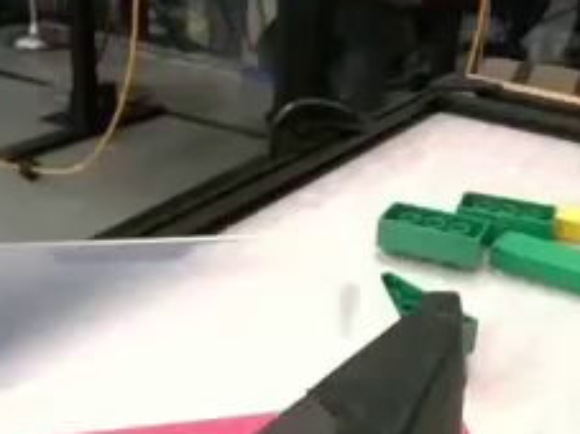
Find the depth of the spot at (195, 123).
1. 33.1in 2. 67.0in 3. 136.0in
3. 136.0in

Depth check: which is nearer the camera, the spot at (290, 200) or the spot at (164, 287)?
1. the spot at (164, 287) 2. the spot at (290, 200)
1. the spot at (164, 287)

The spot at (149, 113) is less than 300in from camera, true?
1. No 2. Yes
2. Yes

